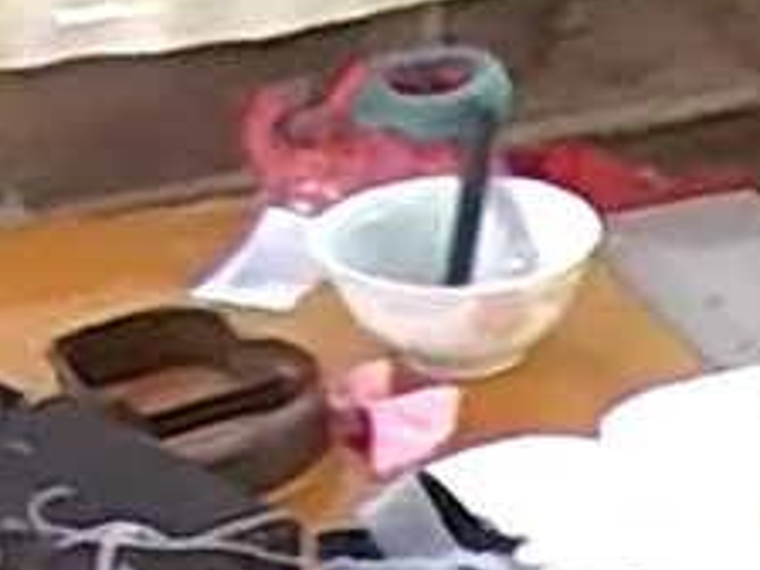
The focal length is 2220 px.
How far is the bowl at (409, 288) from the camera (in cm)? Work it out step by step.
Edges: (310, 248), (600, 248)
Physical size ≈ 12.7 cm
Apparent size = 600 - 310 = 290 px
Distance from the camera = focal length · physical size / apparent size = 2220 · 12.7 / 290 = 97.2 cm
